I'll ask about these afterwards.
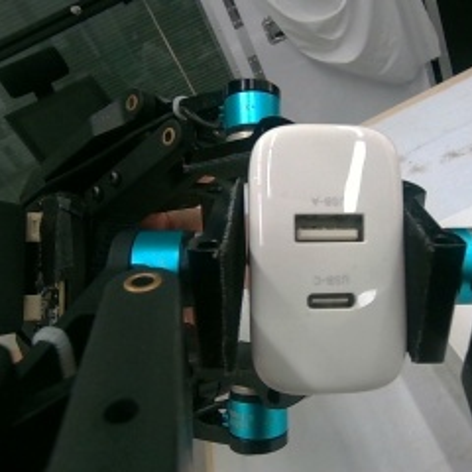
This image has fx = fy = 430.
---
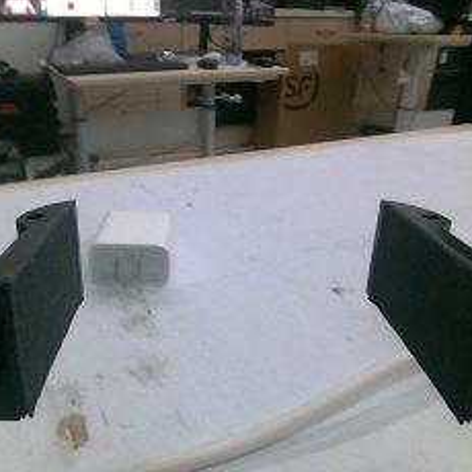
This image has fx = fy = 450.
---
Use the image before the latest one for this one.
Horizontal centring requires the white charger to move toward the left.
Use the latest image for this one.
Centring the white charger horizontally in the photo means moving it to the right.
